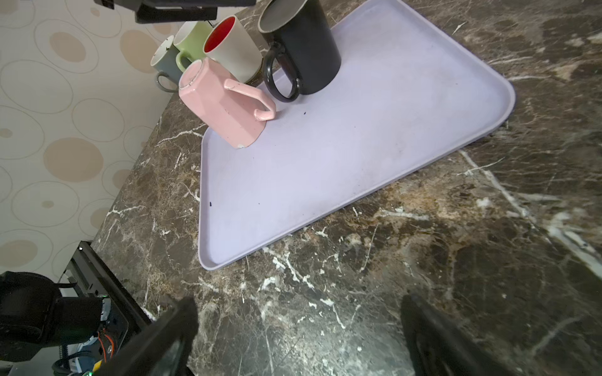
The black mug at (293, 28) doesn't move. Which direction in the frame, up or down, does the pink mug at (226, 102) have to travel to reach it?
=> Up.
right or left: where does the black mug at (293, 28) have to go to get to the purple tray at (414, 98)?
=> Right.
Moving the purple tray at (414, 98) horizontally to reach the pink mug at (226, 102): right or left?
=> Left.
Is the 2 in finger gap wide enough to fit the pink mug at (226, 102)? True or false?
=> False.
